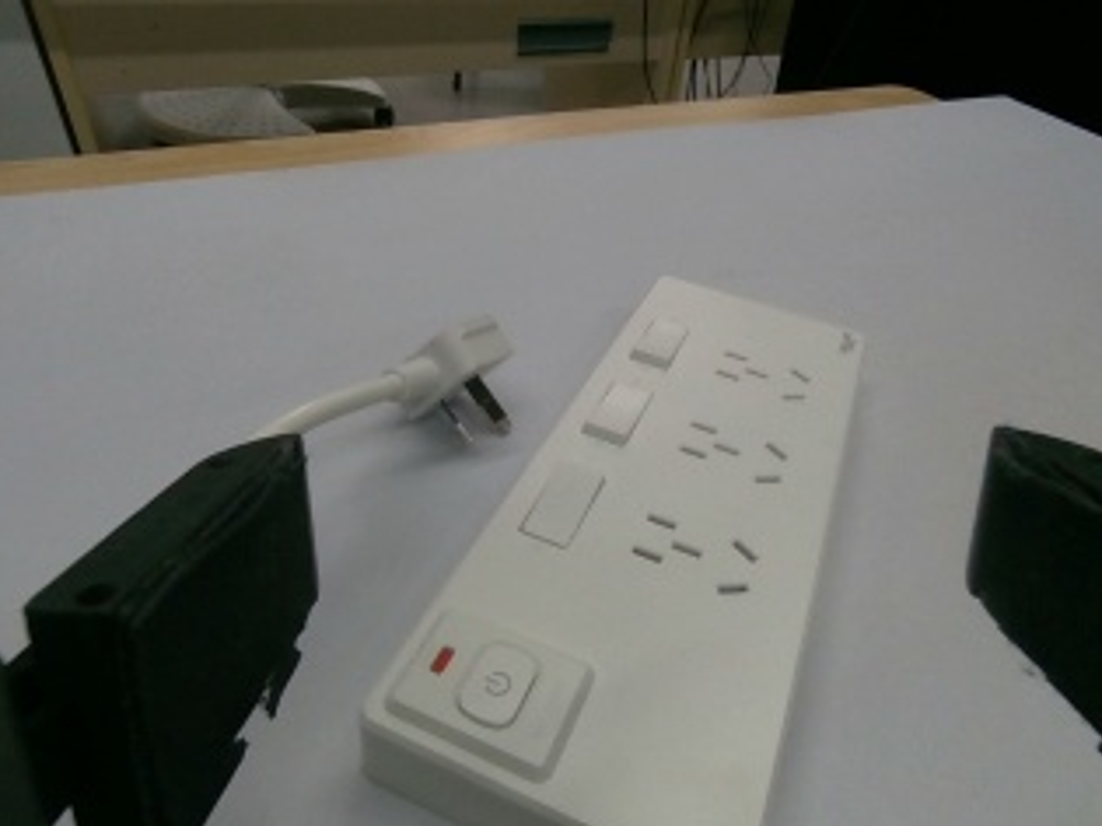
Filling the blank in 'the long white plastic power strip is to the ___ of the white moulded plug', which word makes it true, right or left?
right
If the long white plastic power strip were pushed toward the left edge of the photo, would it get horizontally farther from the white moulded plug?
no
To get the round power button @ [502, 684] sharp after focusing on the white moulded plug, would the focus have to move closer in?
yes
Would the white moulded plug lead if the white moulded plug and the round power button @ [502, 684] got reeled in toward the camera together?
no
